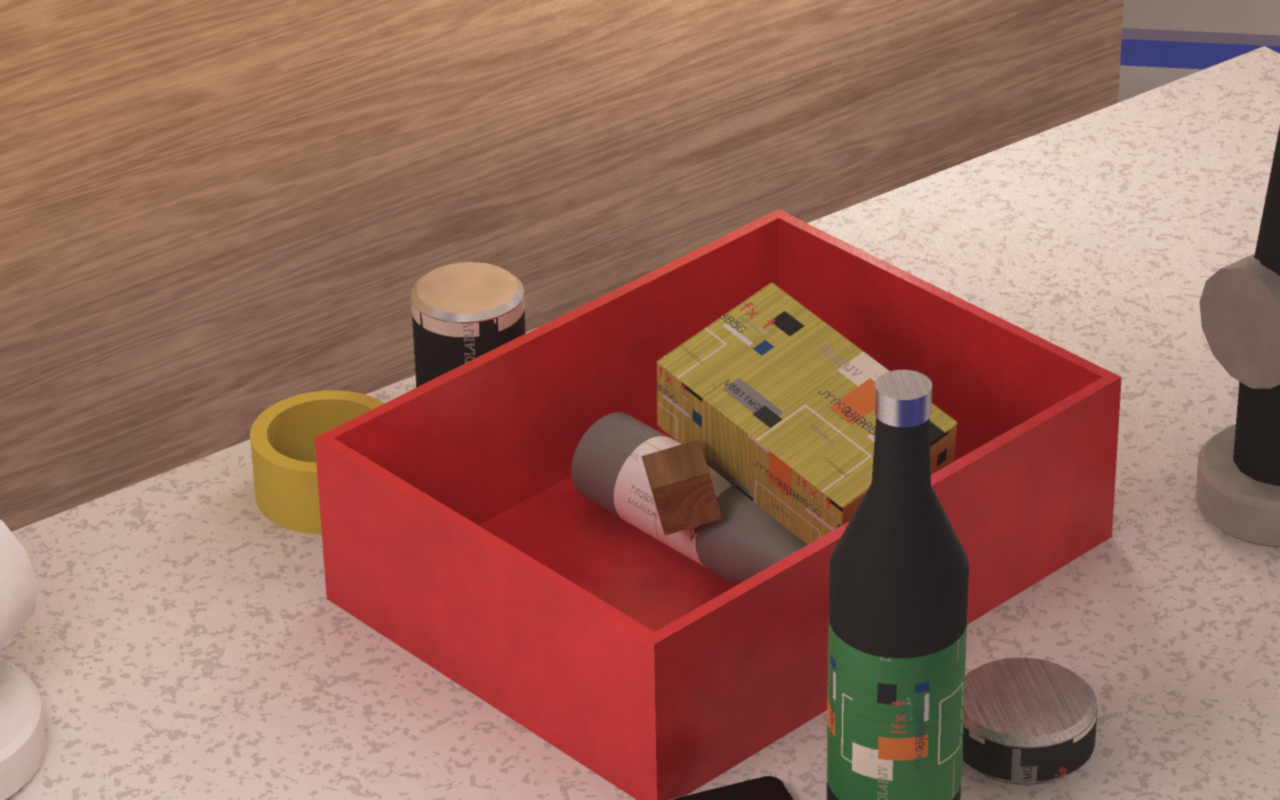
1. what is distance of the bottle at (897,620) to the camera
The bottle at (897,620) sits about 202 cm away.
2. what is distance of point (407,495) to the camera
Point (407,495) sits about 223 cm away.
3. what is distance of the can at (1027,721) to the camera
The can at (1027,721) sits about 217 cm away.
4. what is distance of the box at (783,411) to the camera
The box at (783,411) sits about 229 cm away.
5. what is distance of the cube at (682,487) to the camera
The cube at (682,487) sits about 229 cm away.
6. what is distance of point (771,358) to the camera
Point (771,358) sits about 232 cm away.
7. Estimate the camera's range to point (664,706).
213 cm.
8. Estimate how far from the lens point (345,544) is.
The camera is 231 cm from point (345,544).
